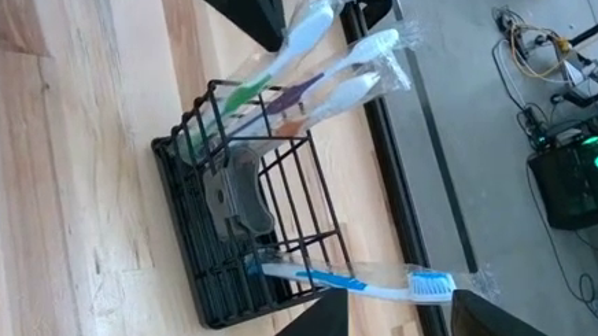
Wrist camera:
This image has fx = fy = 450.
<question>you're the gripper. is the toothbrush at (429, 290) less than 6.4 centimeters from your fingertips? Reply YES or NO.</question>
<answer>NO</answer>
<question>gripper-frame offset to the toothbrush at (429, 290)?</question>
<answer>right: 3.0 centimeters, then down: 6.5 centimeters, then forward: 13.1 centimeters</answer>
